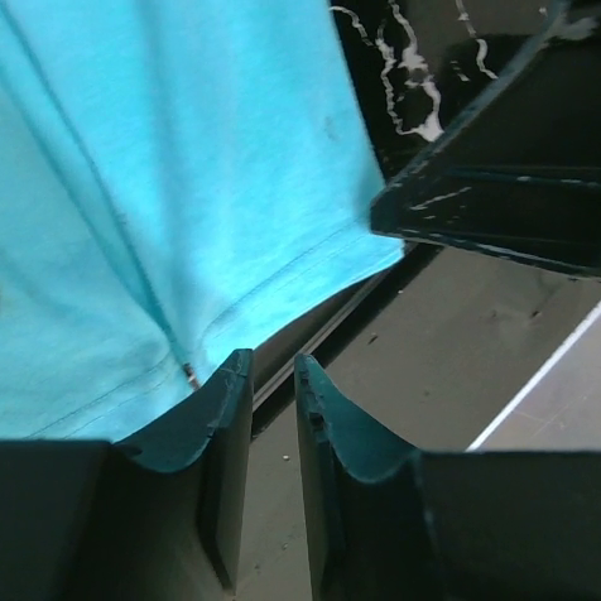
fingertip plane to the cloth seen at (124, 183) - 4.4 cm
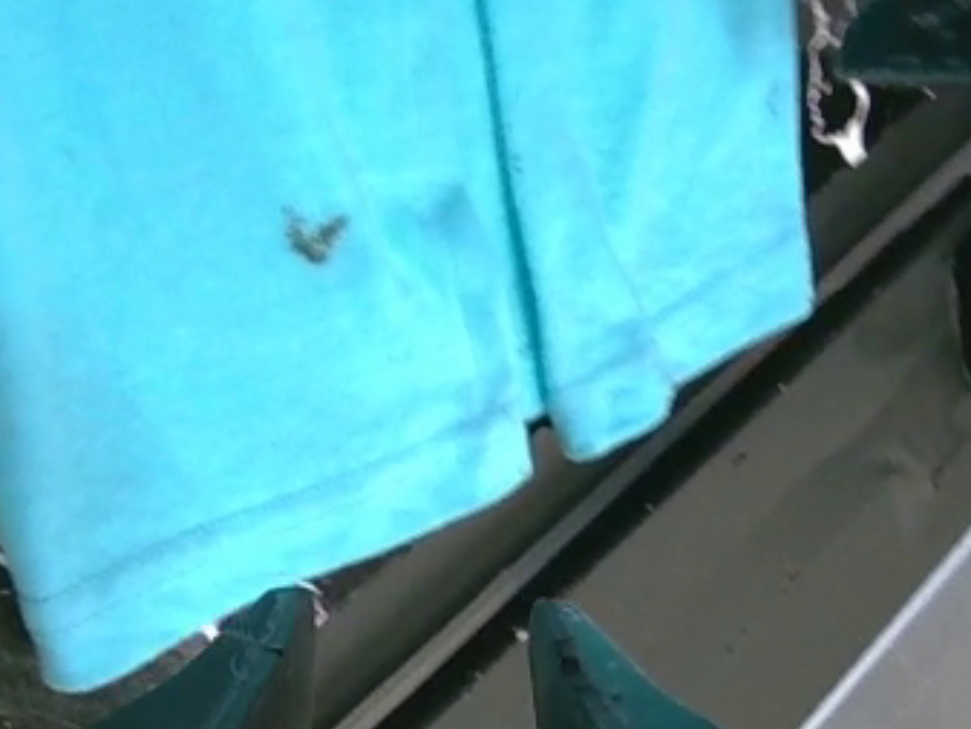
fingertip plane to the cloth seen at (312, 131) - 10.0 cm
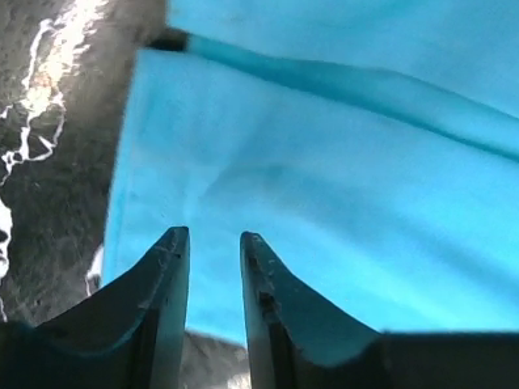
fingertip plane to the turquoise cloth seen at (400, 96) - 3.0 cm
